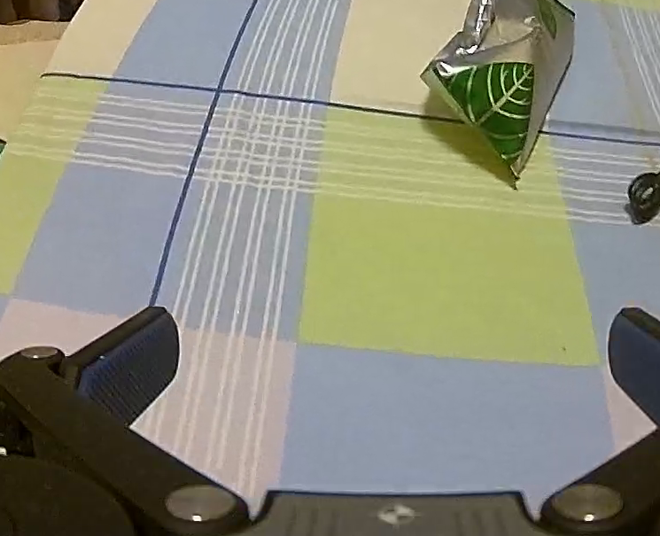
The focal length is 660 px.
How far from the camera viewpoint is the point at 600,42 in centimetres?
46.8

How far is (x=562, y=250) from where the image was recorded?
0.348 meters

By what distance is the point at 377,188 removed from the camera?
36.8 cm

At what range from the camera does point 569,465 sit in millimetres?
274

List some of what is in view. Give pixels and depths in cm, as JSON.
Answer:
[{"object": "tablecloth", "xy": [373, 299], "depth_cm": 32.5}]

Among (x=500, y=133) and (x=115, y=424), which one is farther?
(x=500, y=133)

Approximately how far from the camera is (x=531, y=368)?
0.305 m

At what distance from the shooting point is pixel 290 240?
0.345 meters

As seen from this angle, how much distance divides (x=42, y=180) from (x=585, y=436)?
1.041 feet

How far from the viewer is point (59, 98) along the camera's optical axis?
1.302 feet

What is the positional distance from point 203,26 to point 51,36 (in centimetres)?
54.3

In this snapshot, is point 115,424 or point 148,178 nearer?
point 115,424

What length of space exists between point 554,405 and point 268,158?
0.680ft

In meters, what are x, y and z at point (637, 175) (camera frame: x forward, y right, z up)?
(0.365, 0.184, 0.051)

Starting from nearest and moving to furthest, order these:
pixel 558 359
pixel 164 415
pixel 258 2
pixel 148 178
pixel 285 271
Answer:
pixel 164 415 < pixel 558 359 < pixel 285 271 < pixel 148 178 < pixel 258 2

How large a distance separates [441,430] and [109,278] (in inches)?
6.92

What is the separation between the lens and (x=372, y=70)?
1.408 feet

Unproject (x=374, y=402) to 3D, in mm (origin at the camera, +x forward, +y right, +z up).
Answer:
(292, 19, -60)
